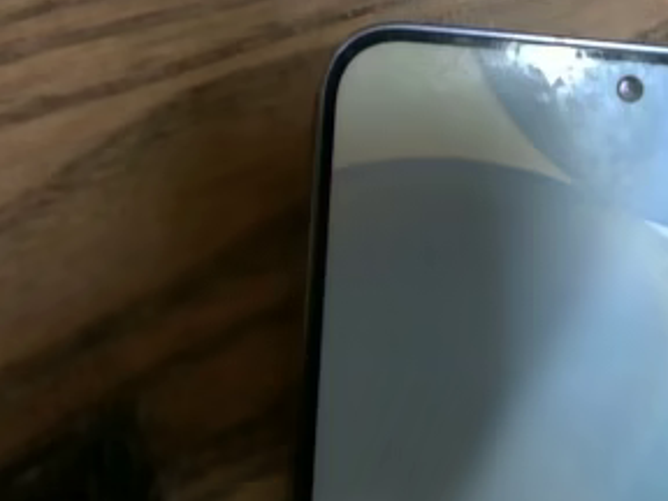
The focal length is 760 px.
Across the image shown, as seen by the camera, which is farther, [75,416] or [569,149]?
[75,416]

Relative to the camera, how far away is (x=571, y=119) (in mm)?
86

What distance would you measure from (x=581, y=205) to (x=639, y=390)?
0.081 ft

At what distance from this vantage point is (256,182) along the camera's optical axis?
0.331ft

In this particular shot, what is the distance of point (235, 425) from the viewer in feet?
0.347

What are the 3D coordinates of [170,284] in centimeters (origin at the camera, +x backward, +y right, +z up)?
(-10.4, -2.0, -0.4)

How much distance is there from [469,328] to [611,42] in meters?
0.039

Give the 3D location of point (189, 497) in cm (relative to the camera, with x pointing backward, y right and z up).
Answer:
(-10.8, -1.8, -3.2)

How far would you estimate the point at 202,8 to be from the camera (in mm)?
99

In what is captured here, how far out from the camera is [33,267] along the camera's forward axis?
0.347ft

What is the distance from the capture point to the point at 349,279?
93mm

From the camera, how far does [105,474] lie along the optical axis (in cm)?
9.8

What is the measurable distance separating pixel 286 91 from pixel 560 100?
35 millimetres

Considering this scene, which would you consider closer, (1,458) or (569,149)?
(569,149)

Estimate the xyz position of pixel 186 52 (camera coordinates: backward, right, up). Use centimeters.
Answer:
(-10.0, -1.8, 2.5)

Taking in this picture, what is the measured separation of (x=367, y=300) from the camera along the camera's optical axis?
0.307 feet

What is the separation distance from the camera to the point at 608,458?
92mm

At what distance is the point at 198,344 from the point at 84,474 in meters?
0.020

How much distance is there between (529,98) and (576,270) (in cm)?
2.2

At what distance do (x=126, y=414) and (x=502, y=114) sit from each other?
2.45 inches
